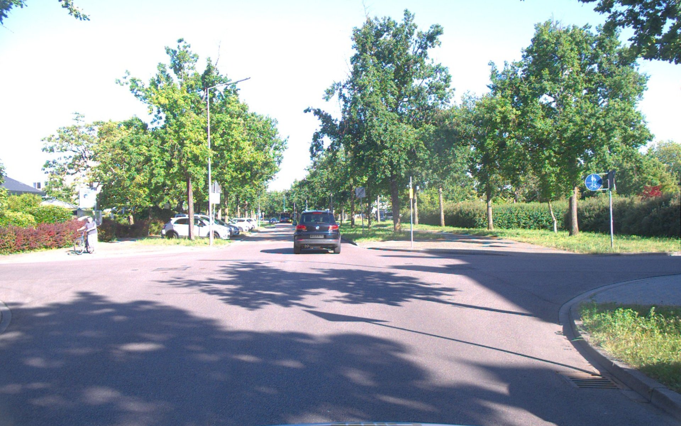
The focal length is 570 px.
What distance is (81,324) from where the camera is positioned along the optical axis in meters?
8.66

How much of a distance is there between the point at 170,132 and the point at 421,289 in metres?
22.5

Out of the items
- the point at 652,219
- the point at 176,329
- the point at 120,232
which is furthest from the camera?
the point at 120,232

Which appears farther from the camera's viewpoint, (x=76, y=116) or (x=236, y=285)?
(x=76, y=116)

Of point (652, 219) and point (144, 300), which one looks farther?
point (652, 219)

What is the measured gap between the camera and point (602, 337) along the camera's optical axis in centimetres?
651

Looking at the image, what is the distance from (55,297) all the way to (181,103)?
20.6 m

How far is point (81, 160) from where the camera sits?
4375 centimetres

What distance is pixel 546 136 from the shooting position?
82.3 ft

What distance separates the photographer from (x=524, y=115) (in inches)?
1069

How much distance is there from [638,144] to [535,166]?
5.18 m

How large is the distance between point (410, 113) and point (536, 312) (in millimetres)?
25890

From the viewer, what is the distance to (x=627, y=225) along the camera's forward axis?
3395 centimetres

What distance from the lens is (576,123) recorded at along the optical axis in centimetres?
2452

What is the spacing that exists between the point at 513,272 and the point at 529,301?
432 cm

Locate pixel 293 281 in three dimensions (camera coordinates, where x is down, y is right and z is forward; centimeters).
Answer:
(149, -115, 1247)

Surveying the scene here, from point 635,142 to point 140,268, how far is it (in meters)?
21.5

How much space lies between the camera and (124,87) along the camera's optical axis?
3165cm

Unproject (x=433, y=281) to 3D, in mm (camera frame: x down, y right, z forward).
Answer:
(1456, 1857, 12220)

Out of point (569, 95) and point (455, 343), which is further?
point (569, 95)

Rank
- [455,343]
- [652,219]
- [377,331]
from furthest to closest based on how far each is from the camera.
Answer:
[652,219], [377,331], [455,343]

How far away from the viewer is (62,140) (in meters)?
42.3

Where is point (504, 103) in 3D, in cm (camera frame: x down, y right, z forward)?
(-455, 717, 2584)
